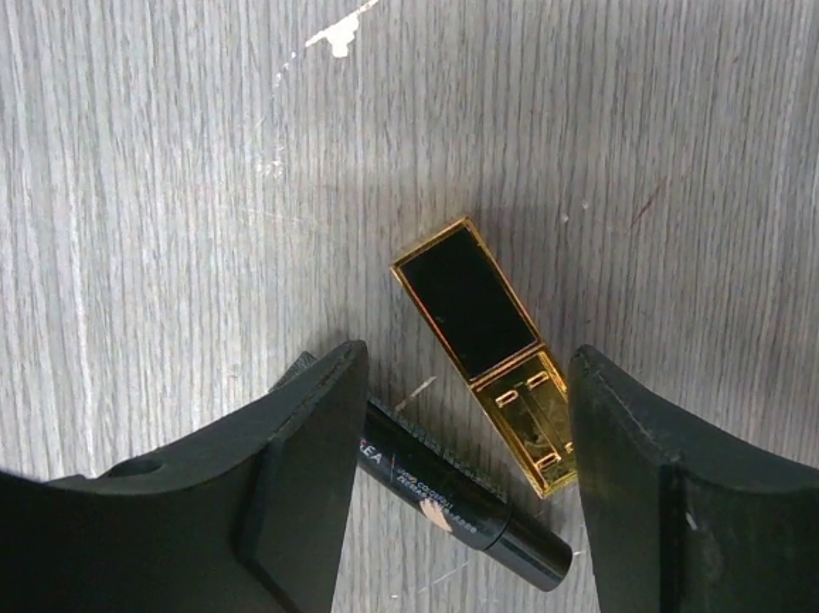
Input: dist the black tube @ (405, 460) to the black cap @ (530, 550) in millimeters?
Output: Best guess: 45 mm.
